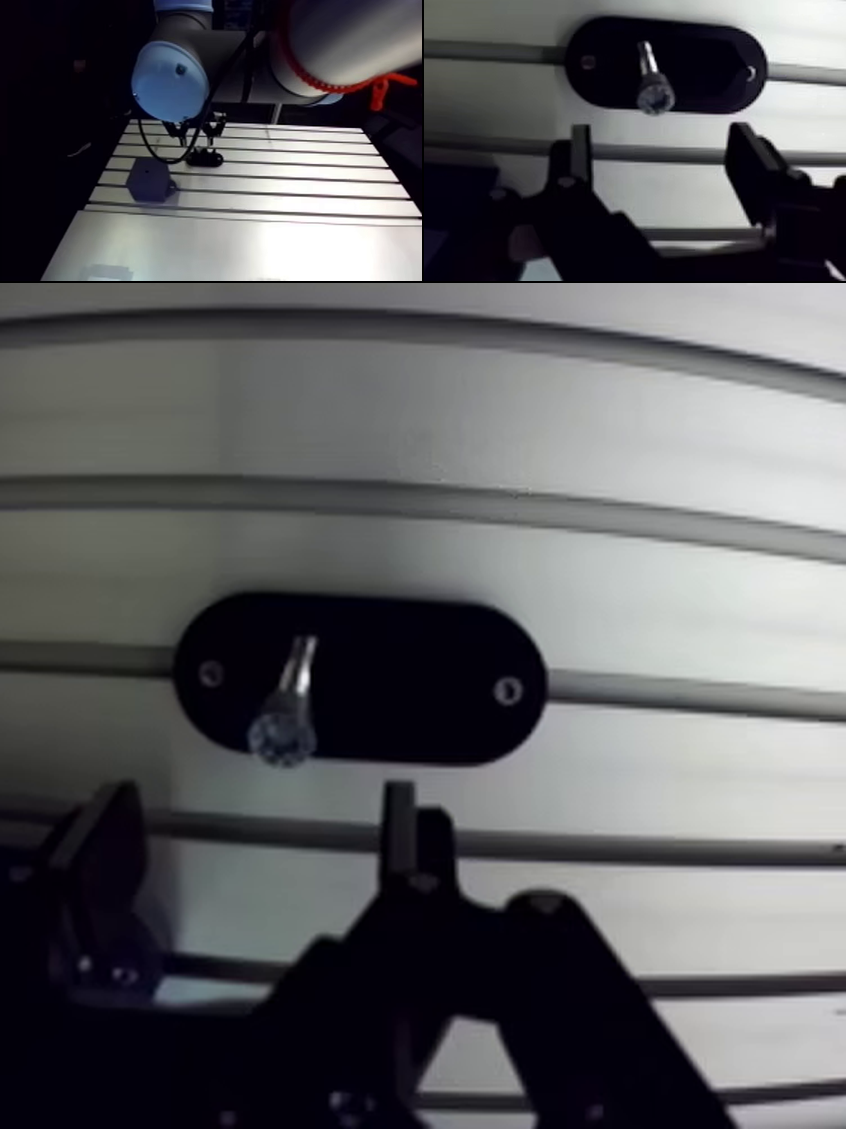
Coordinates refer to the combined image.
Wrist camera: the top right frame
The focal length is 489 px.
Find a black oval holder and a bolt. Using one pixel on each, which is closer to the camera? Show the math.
Black oval holder: pixel (716, 67), depth ≈ 23.8 cm
Bolt: pixel (652, 80), depth ≈ 19.8 cm
Compare the depths: 19.8 < 23.8
Closer to the camera: bolt
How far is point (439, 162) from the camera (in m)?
0.260
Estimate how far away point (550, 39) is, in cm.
24.3
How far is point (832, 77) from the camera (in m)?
0.256
